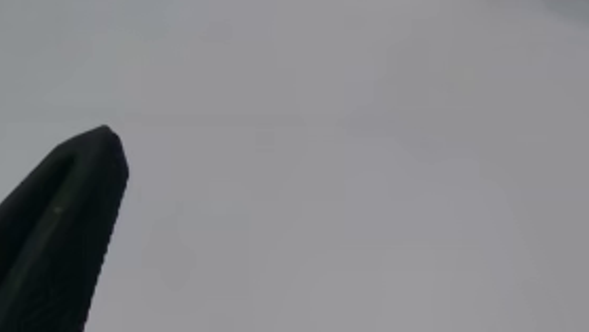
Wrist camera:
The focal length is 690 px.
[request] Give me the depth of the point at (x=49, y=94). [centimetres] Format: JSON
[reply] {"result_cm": 36}
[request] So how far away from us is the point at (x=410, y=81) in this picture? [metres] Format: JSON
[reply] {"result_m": 0.39}
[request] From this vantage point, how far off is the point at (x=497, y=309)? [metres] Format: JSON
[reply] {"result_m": 0.28}
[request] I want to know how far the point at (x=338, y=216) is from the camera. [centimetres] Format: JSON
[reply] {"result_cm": 31}
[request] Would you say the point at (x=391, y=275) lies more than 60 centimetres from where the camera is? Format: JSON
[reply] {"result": false}
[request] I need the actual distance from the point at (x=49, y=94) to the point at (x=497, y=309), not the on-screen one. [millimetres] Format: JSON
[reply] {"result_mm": 247}
